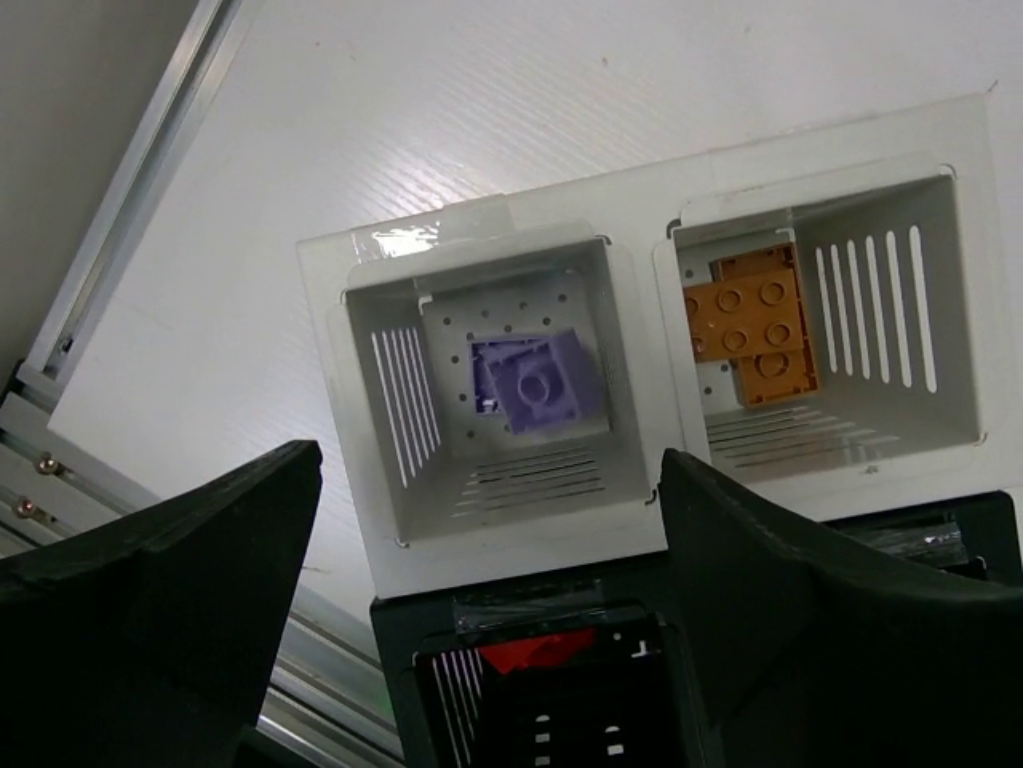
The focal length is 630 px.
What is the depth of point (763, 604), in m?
0.087
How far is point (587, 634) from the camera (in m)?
0.261
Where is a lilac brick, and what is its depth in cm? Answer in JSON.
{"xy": [545, 380], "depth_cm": 26.7}
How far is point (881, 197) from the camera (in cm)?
18.6
